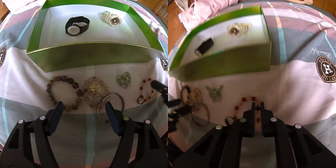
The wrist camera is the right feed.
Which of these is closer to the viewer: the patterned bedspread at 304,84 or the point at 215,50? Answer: The patterned bedspread at 304,84
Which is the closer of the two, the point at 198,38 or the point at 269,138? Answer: The point at 269,138
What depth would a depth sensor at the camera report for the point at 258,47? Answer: 95 millimetres
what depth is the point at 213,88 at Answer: 164 millimetres
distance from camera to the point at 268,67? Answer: 142 millimetres
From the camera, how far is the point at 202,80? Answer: 178 millimetres
